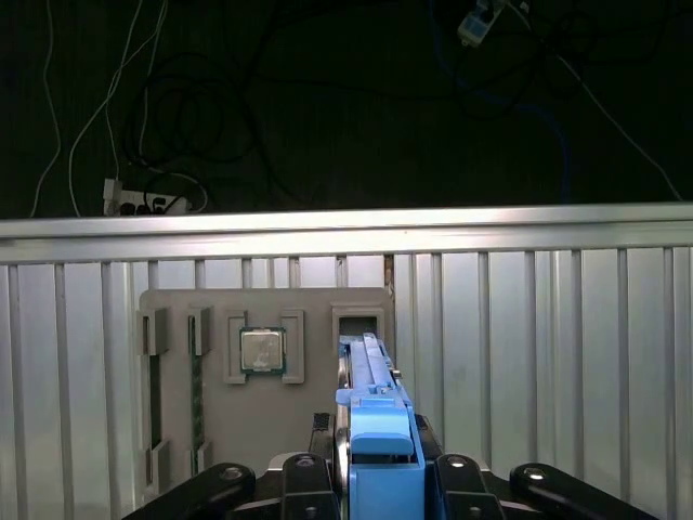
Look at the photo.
- the grey tray at (x=271, y=421) z distance from camera: 355 millimeters
- the surface at (x=600, y=473) z distance from camera: 365 millimeters
- the surface at (x=635, y=381) z distance from camera: 364 millimeters
- the surface at (x=197, y=126) z distance from camera: 1196 millimeters
